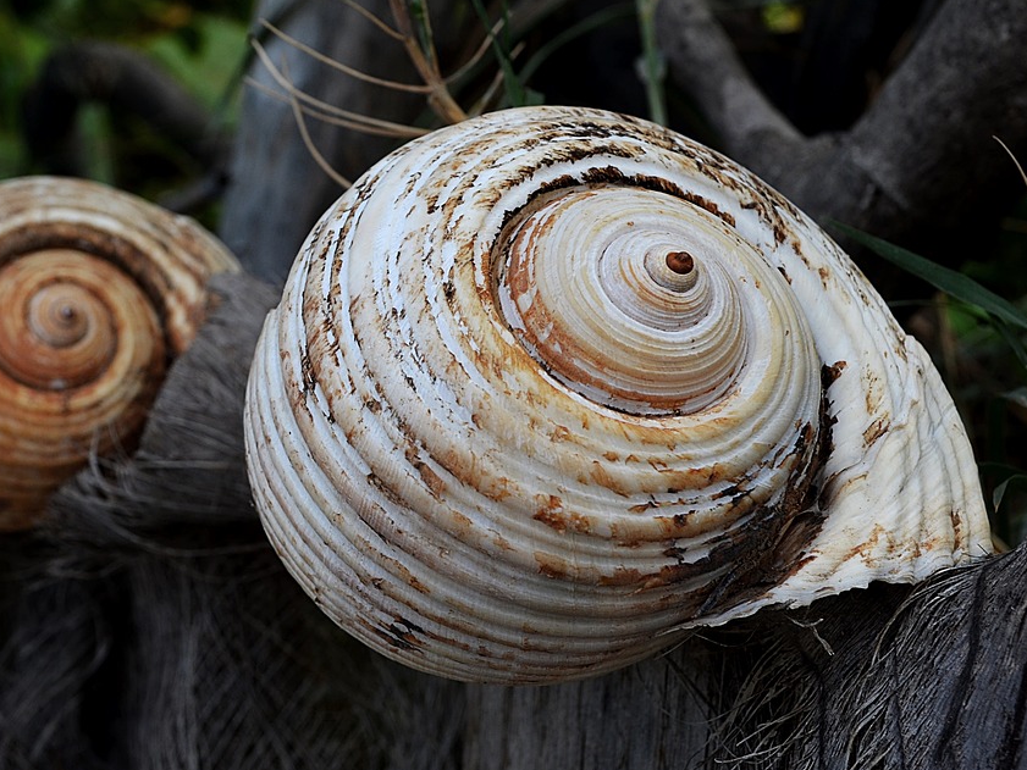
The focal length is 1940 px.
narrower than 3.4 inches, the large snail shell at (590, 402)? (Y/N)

N

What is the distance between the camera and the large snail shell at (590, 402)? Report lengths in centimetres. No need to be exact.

33 centimetres

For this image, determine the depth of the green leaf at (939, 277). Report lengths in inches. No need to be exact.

15 inches

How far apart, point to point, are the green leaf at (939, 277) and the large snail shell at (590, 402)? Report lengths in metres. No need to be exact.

0.10 metres

